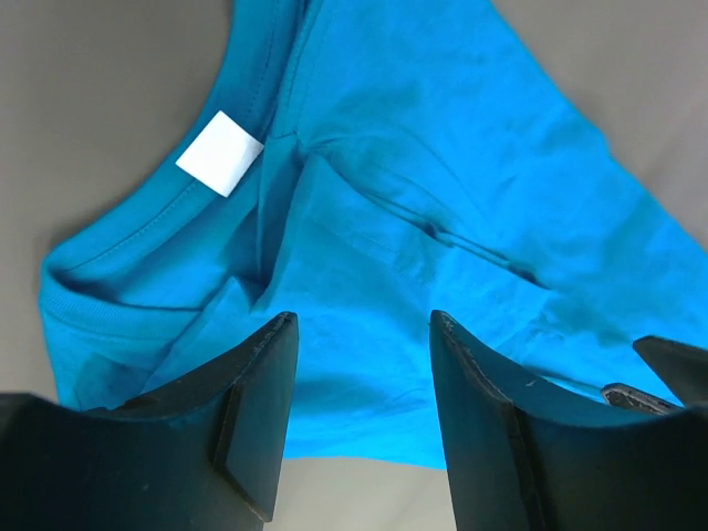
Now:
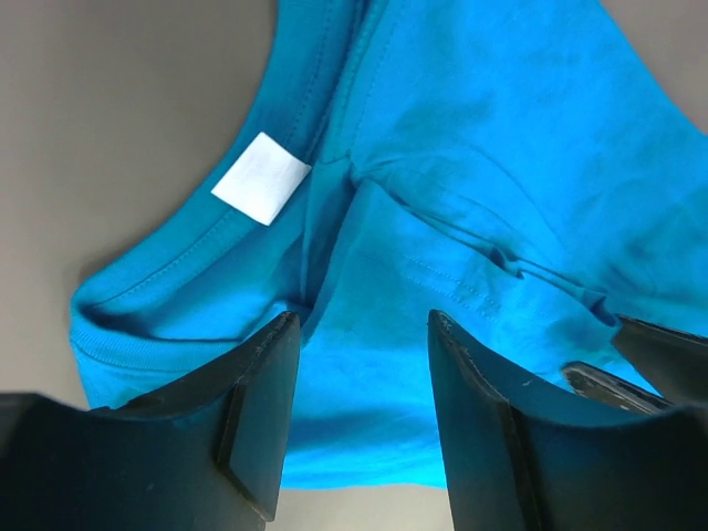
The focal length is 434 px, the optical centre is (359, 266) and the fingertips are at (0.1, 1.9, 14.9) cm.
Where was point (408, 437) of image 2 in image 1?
[360, 406]
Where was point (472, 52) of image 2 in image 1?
[397, 45]
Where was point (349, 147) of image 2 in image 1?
[295, 125]
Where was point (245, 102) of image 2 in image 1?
[205, 85]
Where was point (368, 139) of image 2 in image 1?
[312, 119]
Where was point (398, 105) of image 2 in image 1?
[337, 91]
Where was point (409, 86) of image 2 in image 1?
[346, 74]
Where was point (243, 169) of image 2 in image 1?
[205, 143]
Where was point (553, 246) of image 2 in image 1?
[479, 222]
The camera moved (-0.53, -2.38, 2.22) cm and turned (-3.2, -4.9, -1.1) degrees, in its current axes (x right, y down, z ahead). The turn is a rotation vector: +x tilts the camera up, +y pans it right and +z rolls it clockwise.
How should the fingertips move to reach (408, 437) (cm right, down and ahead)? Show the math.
In image 1: (360, 406)
Lens distortion: small
Without the rotation = (360, 406) rotated by (3.2, 4.9, 1.1) degrees = (394, 380)
Shift in y = 380 - 437 = -57 px
Pixels from centre = 380 - 266 = 114 px
Depth = (focal length * move down - pixels from centre * move ahead) / shift = (434 * (-2.38) - 114 * 2.22) / (-57) = (-1032.92 - 253.08) / (-57) = -1286 / (-57) = 22.6 cm
Right of the camera = (x - centre x) * depth / focal length = (408 - 359) * 22.6 / 434 = 2.6 cm
Down from the camera = (y - centre y) * depth / focal length = (437 - 266) * 22.6 / 434 = 8.9 cm
Offset = (right, down, depth) - fingertips = (2.6, 8.9, 22.6) - (0.1, 1.9, 14.9) = (2.5, 7.0, 7.7) cm
Would closing now pinch that exact spot? no
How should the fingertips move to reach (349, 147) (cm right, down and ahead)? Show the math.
In image 1: (295, 125)
Lens distortion: small
Without the rotation = (295, 125) rotated by (3.2, 4.9, 1.1) degrees = (335, 98)
Shift in y = 98 - 147 = -49 px
Pixels from centre = 98 - 266 = -168 px
Depth = (focal length * move down - pixels from centre * move ahead) / shift = (434 * (-2.38) - (-168) * 2.22) / (-49) = (-1032.92 - (-372.96)) / (-49) = -659.96 / (-49) = 13.5 cm
Right of the camera = (x - centre x) * depth / focal length = (349 - 359) * 13.5 / 434 = -0.3 cm
Down from the camera = (y - centre y) * depth / focal length = (147 - 266) * 13.5 / 434 = -3.7 cm
Offset = (right, down, depth) - fingertips = (-0.3, -3.7, 13.5) - (0.1, 1.9, 14.9) = (-0.4, -5.6, -1.4) cm
Would closing now pinch that exact spot? no
